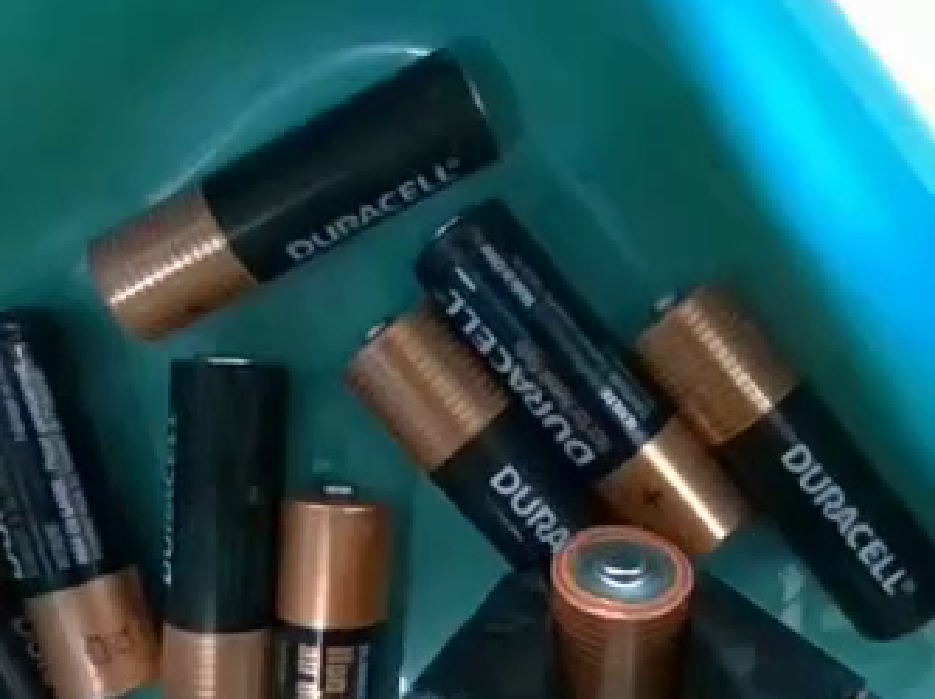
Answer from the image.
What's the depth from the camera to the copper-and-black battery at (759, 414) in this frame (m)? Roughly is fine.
0.10
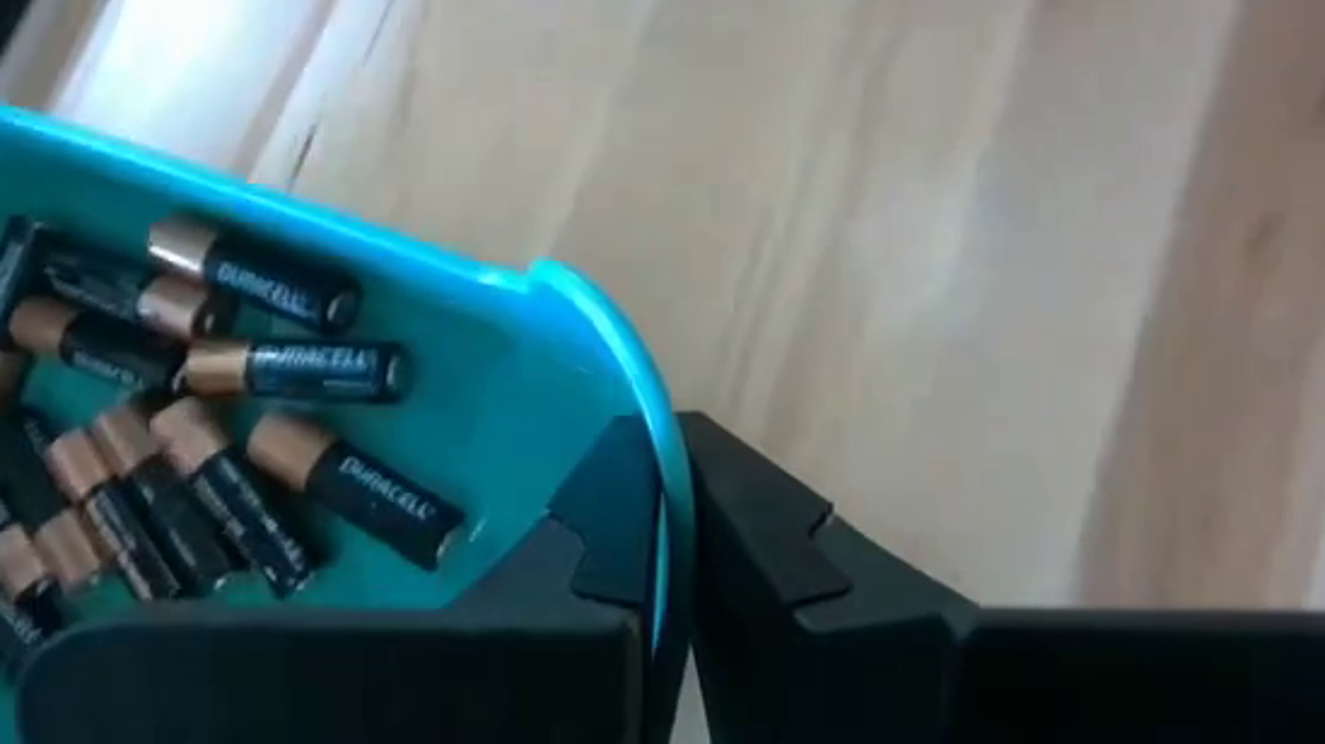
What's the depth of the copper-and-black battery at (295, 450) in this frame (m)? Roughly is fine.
0.17
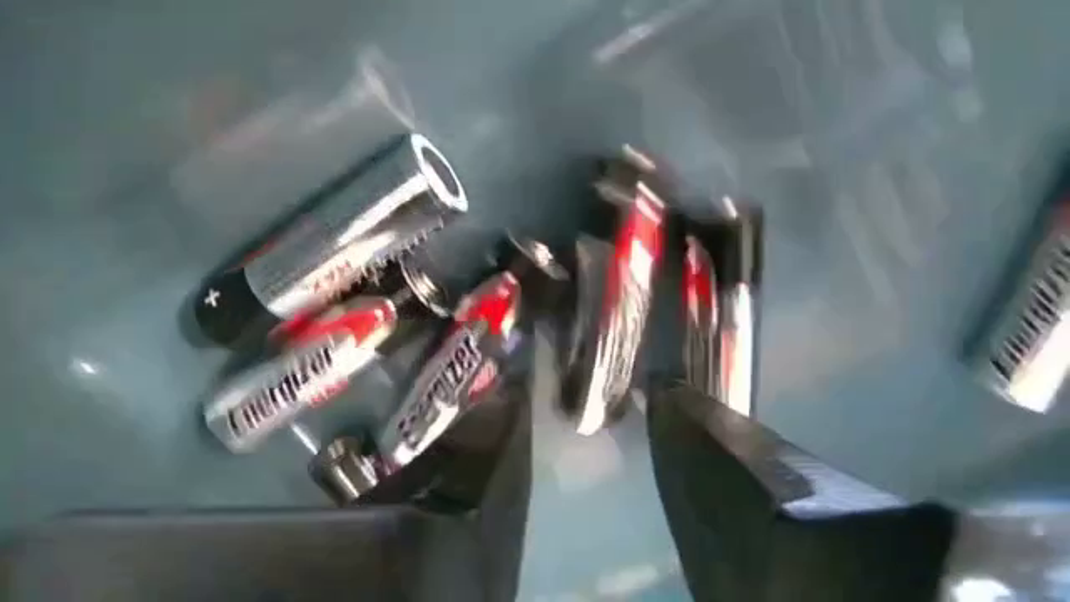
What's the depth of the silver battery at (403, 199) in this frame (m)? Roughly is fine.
0.09
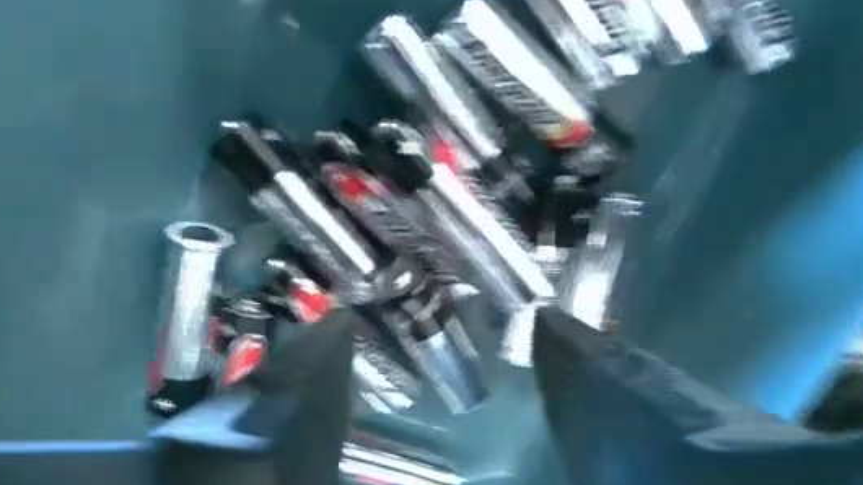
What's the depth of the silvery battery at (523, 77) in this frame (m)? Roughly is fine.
0.11
